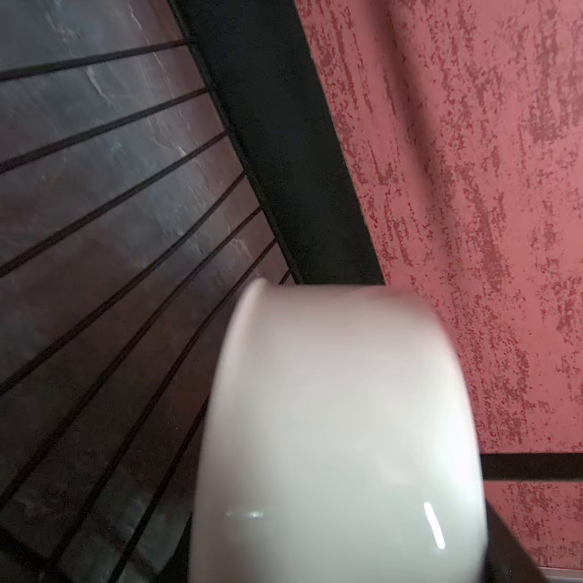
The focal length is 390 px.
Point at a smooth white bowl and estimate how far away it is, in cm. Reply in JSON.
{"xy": [341, 537], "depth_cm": 6.3}
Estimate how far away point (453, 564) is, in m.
0.07
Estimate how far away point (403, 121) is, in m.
0.35
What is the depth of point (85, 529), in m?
0.12
